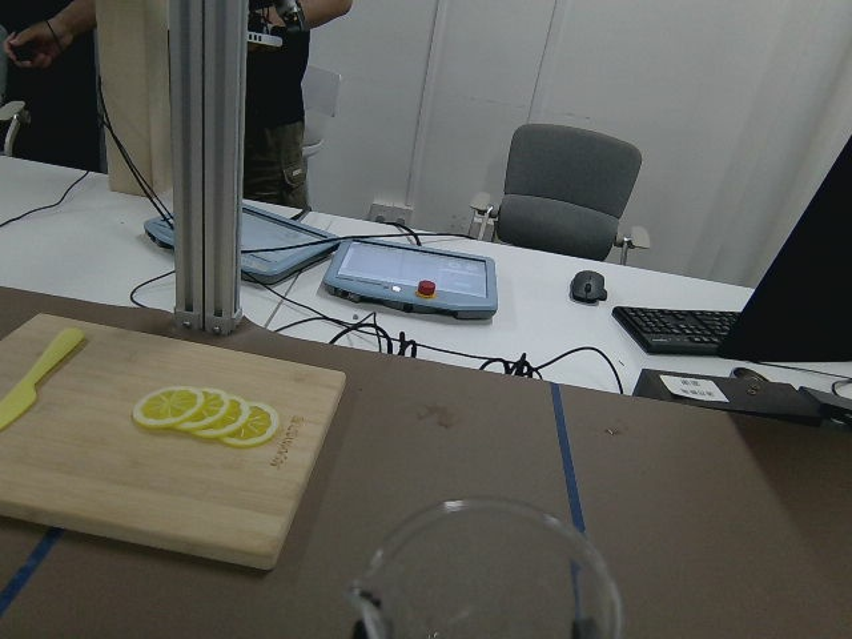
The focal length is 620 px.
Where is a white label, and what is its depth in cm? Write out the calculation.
Location: (687, 386)
Edge pixels: (666, 385), (721, 392)
Apparent span = √((721 − 666)² + (392 − 385)²) = 55 px
Physical span ≈ 7.8 cm
Distance = focal length × physical span ÷ apparent span = 620 × 7.8 ÷ 55 = 87.9 cm
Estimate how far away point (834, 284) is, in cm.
72.3
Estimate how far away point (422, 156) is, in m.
2.527
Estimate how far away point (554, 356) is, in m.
0.975
